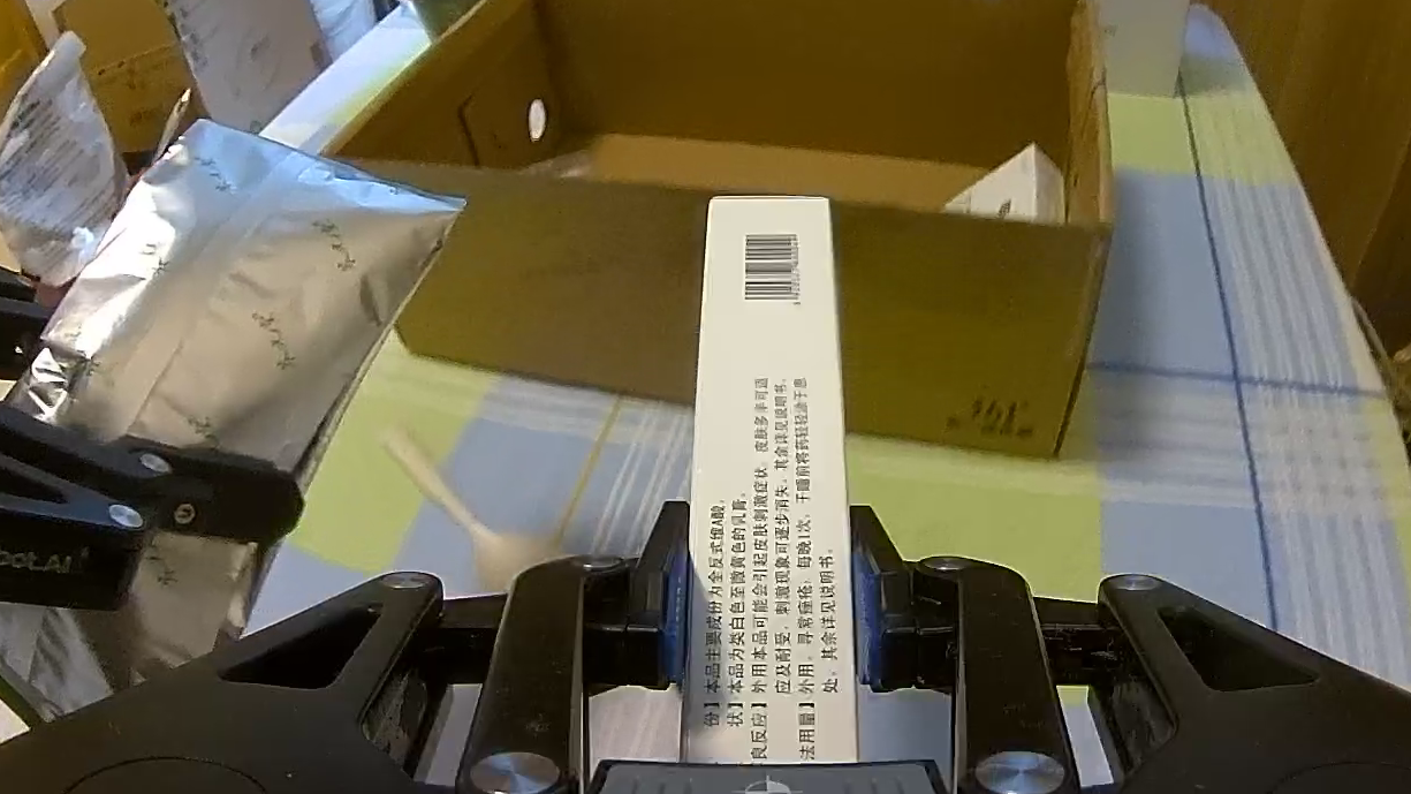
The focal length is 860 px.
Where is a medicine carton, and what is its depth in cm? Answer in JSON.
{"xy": [770, 422], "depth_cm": 13.5}
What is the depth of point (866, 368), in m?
0.35
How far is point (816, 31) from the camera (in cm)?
47.4
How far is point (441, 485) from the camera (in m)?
0.37
